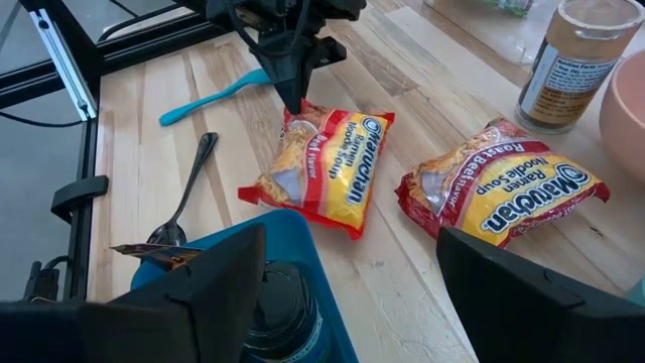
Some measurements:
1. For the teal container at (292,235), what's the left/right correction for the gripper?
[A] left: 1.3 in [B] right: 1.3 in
A
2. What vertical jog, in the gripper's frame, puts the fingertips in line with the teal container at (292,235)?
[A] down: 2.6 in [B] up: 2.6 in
A
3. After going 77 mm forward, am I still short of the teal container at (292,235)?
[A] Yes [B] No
A
